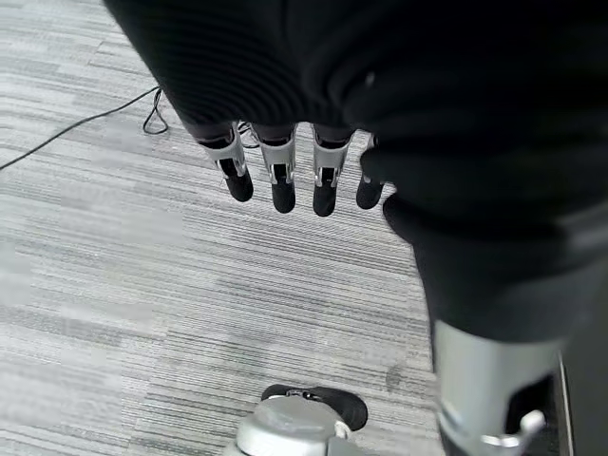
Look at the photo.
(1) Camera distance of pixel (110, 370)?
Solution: 0.522 m
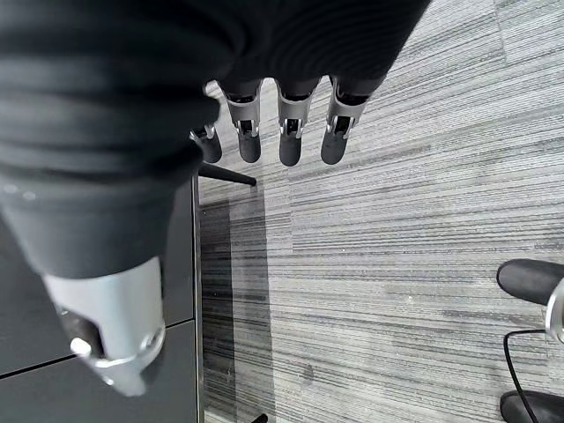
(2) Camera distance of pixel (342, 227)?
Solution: 0.648 m
